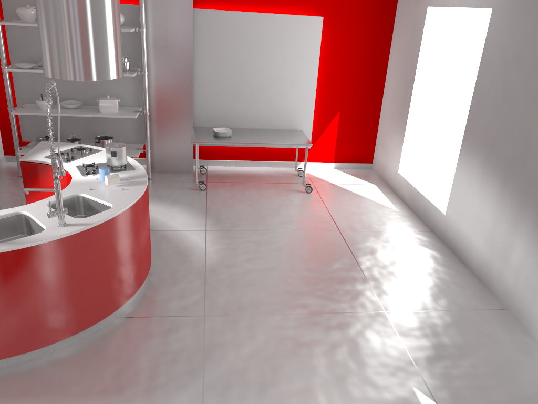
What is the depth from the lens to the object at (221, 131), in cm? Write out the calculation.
Edge pixels: (212, 128), (231, 132)
Physical size across the view ≈ 24.8 cm
Size in the image = √((231 − 212)² + (132 − 128)²) = 19 px
Focal length ≈ 470 px
Distance = focal length × physical size ÷ size in the image = 470 × 24.8 ÷ 19 = 613.5 cm
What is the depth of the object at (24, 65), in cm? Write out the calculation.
Edge pixels: (14, 65), (37, 65)
Physical size across the view ≈ 27.2 cm
Size in the image = 37 − 14 = 23 px
Distance = focal length × physical size ÷ size in the image = 470 × 27.2 ÷ 23 = 555.8 cm
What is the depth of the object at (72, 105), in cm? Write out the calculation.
Edge pixels: (60, 103), (82, 103)
Physical size across the view ≈ 28.5 cm
Size in the image = 82 − 60 = 22 px
Distance = focal length × physical size ÷ size in the image = 470 × 28.5 ÷ 22 = 608.9 cm
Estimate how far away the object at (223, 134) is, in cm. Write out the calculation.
Edge pixels: (213, 133), (231, 135)
Physical size across the view ≈ 24.3 cm
Size in the image = √((231 − 213)² + (135 − 133)²) = 18 px
Distance = focal length × physical size ÷ size in the image = 470 × 24.3 ÷ 18 = 634.5 cm
